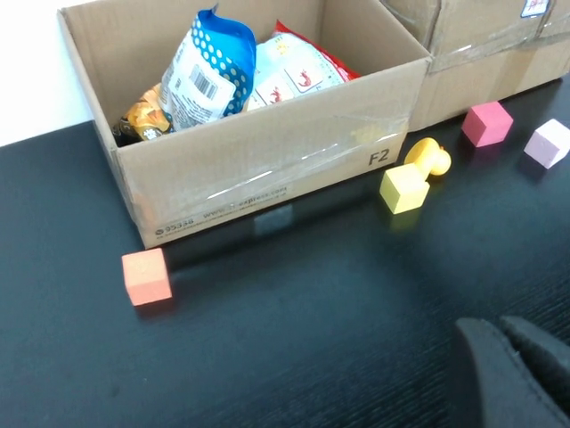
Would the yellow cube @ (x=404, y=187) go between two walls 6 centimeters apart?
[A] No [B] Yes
[B] Yes
